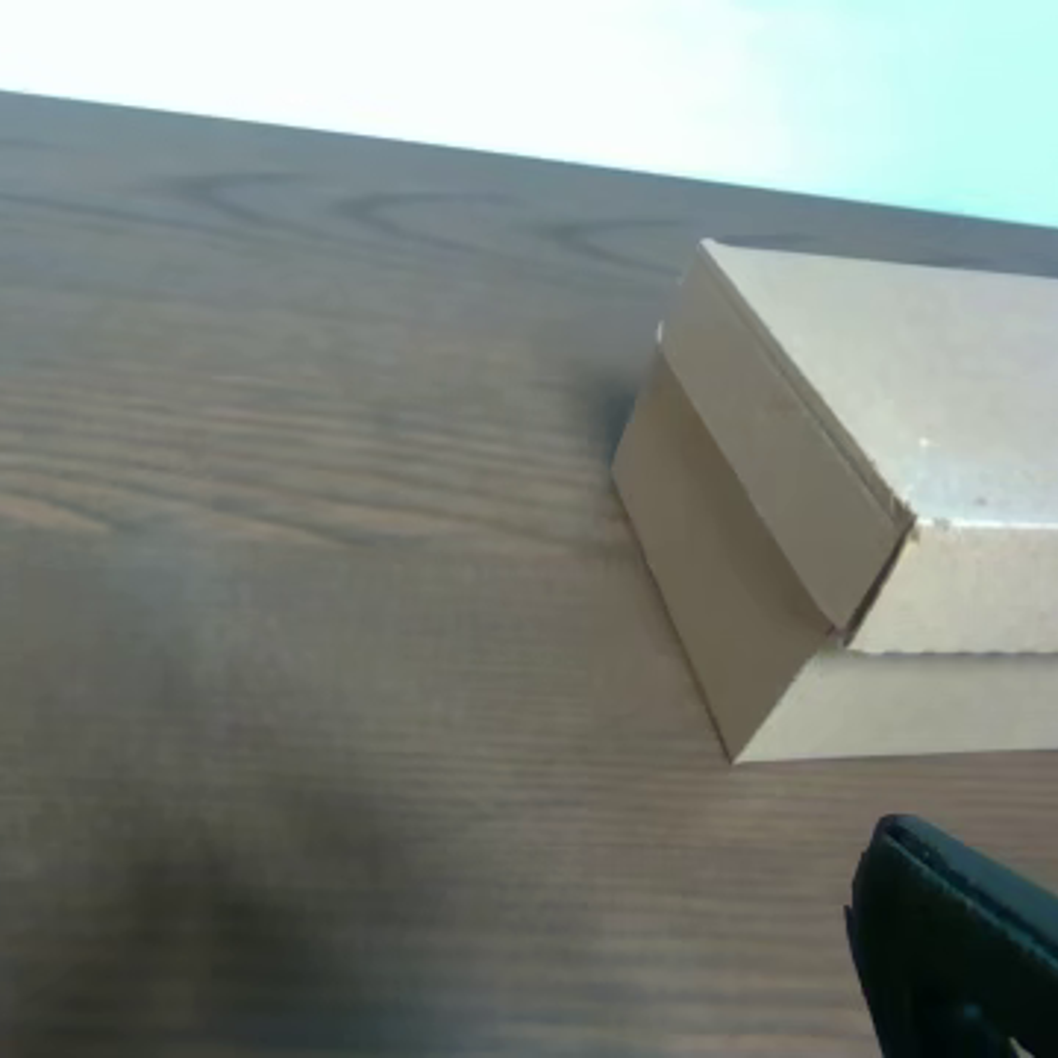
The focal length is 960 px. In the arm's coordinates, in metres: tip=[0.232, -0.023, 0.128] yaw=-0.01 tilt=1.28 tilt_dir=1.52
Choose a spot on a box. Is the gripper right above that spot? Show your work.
Box: pixel (977, 474)
Spot straight below the gripper: below the picture
Gap right in the picture ~ 0.144 m
Gap up in the picture ~ 0.130 m
Picture right, in the arm's axes = (cos(yaw), sin(yaw)) = (cos(-0.01), sin(-0.01)) = (1.000, -0.010)
Picture up, in the arm's axes = (-sin(yaw), cos(yaw)) = (0.010, 1.000)
Move = gap right * picture right + gap up * picture up = 0.144 * (1.000, -0.010) + 0.130 * (0.010, 1.000) = (0.145, 0.129) m
Goal = tip + move = (0.232, -0.023) + (0.145, 0.129) = (0.377, 0.106) m
Length of the move = sqrt(0.145**2 + 0.129**2) = 0.194 m
Lined up (within 0.02 m)? 0.194 >= 0.02, so no
